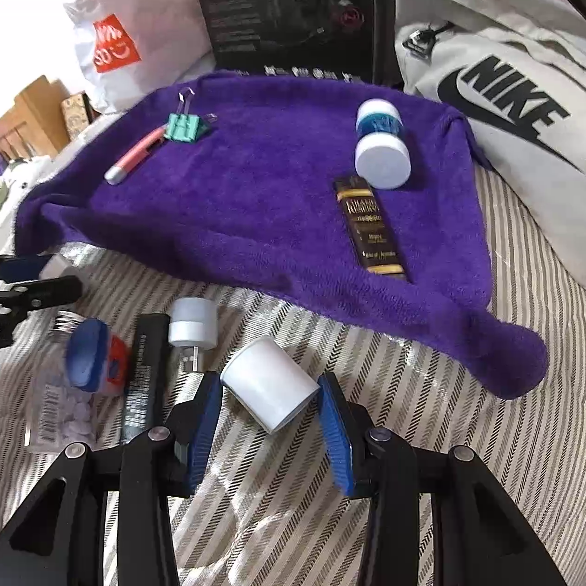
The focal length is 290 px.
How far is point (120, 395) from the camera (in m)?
0.135
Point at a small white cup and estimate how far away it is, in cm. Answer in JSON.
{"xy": [267, 381], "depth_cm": 10.4}
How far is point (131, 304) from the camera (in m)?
0.163
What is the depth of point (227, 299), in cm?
15.4
